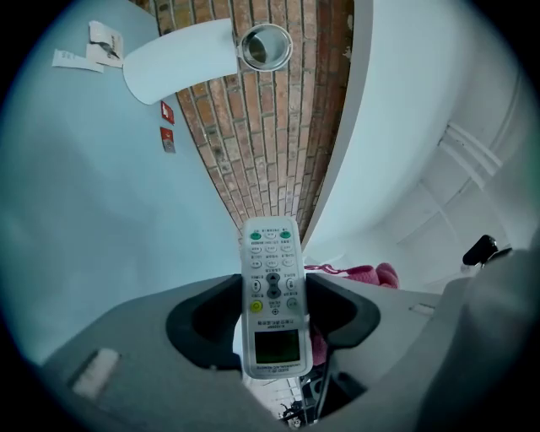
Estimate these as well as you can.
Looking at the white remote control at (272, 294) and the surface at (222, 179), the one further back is the surface at (222, 179).
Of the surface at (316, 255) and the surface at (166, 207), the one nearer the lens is the surface at (166, 207).
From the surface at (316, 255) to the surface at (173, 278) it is 179 centimeters.
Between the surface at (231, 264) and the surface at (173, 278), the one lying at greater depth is the surface at (231, 264).
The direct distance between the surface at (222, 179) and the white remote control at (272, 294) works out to 65 centimeters.
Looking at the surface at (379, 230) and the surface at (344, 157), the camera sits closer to the surface at (344, 157).
